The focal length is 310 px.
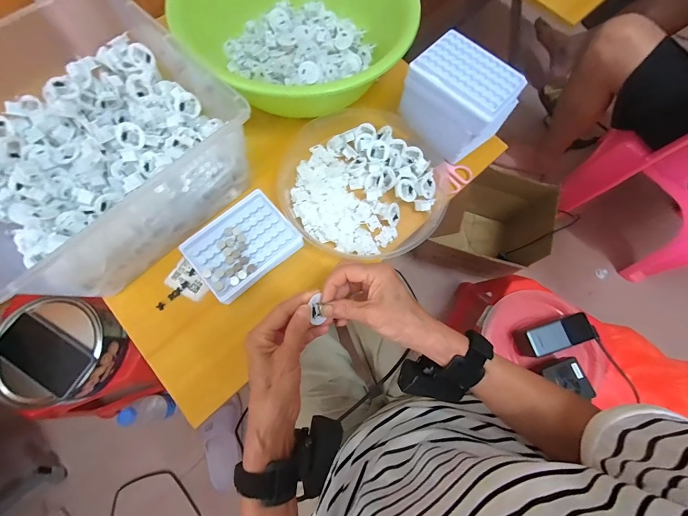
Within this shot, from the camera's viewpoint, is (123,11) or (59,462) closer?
(123,11)

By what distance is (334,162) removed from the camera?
47.0 cm

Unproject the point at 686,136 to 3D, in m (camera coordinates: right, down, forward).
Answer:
(0.678, -0.240, 0.618)

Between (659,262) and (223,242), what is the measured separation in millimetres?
1204

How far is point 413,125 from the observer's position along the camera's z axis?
0.48m

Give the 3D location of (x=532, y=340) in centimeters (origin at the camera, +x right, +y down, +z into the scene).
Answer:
(35.7, 15.7, 59.2)

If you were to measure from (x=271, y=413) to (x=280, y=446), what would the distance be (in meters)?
0.04

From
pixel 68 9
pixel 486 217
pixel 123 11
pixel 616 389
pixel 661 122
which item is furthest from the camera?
pixel 486 217

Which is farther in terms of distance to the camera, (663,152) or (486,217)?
(486,217)

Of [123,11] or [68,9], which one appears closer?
[123,11]

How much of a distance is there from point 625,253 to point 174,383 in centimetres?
122.6

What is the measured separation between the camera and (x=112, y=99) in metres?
0.43

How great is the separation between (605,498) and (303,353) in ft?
1.07

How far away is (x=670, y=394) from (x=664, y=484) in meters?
0.80

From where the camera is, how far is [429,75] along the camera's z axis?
1.307 feet

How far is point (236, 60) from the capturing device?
0.51m

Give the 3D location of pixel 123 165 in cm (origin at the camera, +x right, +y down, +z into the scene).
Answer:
(-28.6, -11.9, 40.5)

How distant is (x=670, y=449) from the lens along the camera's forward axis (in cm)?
21.0

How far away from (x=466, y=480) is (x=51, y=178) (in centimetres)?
55.3

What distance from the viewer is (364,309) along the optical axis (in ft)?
1.00

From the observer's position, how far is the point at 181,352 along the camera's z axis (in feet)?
1.27

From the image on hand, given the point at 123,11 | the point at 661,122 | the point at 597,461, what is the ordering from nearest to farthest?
1. the point at 597,461
2. the point at 123,11
3. the point at 661,122

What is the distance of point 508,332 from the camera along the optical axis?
64.0 centimetres
